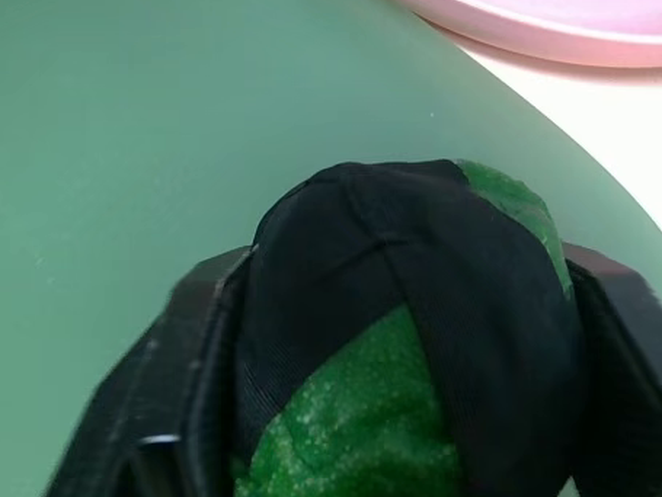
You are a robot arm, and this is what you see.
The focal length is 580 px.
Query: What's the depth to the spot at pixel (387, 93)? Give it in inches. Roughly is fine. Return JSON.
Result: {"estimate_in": 6}
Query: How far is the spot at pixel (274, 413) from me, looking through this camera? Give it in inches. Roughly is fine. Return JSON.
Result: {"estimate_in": 3}
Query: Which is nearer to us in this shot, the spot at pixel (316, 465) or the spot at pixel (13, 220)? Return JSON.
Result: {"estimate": "spot at pixel (316, 465)"}
